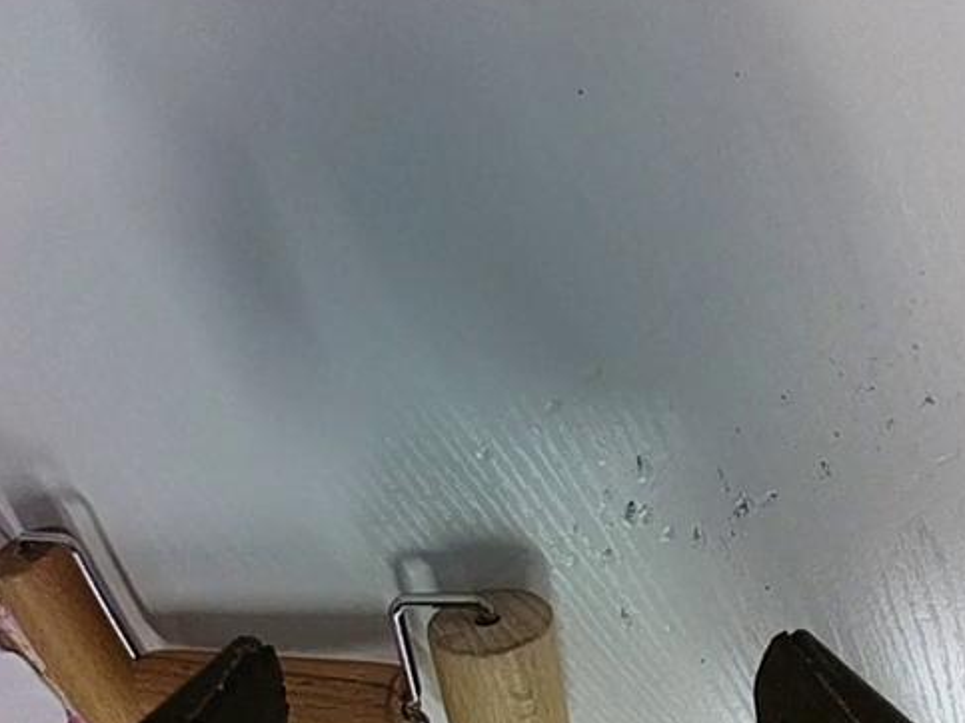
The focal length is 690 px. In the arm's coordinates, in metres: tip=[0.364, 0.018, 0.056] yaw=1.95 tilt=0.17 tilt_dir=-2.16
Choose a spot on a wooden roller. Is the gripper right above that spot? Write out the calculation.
Wooden roller: at (498, 670)
Spot straight below the gripper: (563, 471)
Gap right in the image ≈ -0.011 m
Gap up in the image ≈ -0.036 m
Image right, in the arm's axes = (cos(yaw), sin(yaw)) = (cos(1.95), sin(1.95)) = (-0.370, 0.929)
Image up, in the arm's axes = (-sin(yaw), cos(yaw)) = (-0.929, -0.370)
Move = gap right · image right + gap up · image up = -0.011 · (-0.370, 0.929) + (-0.036) · (-0.929, -0.370) = (0.038, 0.003) m
Target = tip + move = (0.364, 0.018) + (0.038, 0.003) = (0.402, 0.021) m
Length of the move = √(0.038² + 0.003²) = 0.038 m
Lined up (within 0.02 m)? 0.038 ≥ 0.02, so no
